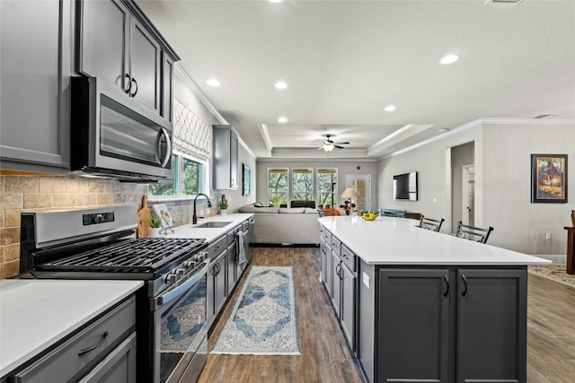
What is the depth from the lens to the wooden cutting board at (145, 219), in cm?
224.6
